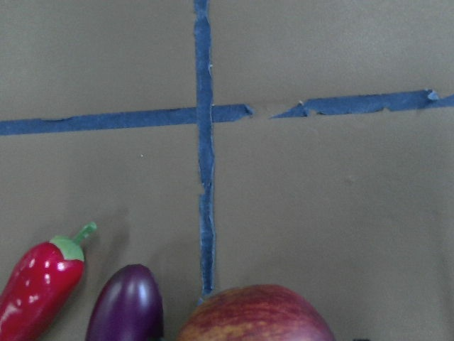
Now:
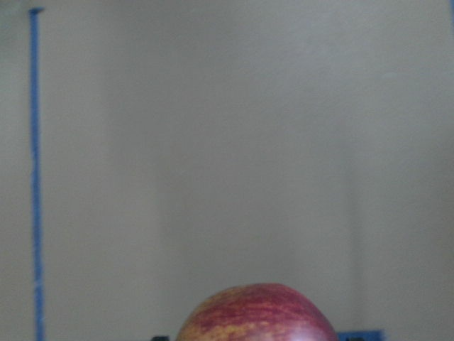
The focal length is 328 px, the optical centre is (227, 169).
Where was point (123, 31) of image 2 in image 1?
out of view
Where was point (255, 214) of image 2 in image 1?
out of view
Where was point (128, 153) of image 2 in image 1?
out of view
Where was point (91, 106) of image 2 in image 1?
out of view
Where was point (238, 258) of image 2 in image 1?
out of view
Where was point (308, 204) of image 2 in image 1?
out of view
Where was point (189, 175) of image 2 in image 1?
out of view
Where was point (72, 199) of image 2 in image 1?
out of view
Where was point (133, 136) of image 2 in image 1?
out of view
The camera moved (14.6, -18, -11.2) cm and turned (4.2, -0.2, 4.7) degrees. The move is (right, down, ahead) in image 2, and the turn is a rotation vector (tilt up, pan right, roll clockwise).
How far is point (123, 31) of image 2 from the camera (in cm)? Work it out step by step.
In image 1: out of view, so can't triangulate
Depth ~ 32.9 cm
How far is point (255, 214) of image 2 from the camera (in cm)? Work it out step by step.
In image 1: out of view, so can't triangulate
Depth ~ 28.6 cm
